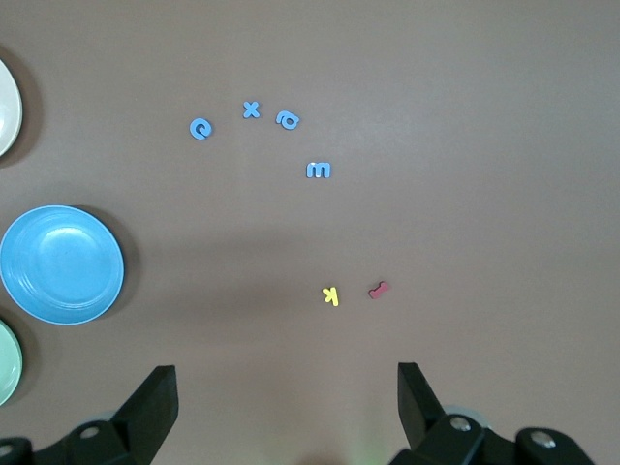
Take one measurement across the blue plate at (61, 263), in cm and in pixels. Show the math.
Real size ≈ 19.7 cm
Opposite edges: (62, 205), (62, 325)
Size in the image = 325 - 205 = 120 px
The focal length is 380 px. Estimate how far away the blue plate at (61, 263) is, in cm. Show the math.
Distance from the camera = focal length × real size / size in the image = 380 × 19.7 / 120 = 62.4 cm
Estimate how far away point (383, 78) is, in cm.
58.9
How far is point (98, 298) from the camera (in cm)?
62.0
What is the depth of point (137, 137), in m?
0.60
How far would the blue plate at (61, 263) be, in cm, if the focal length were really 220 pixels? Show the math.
Distance from the camera = focal length × real size / size in the image = 220 × 19.7 / 120 = 36.1 cm
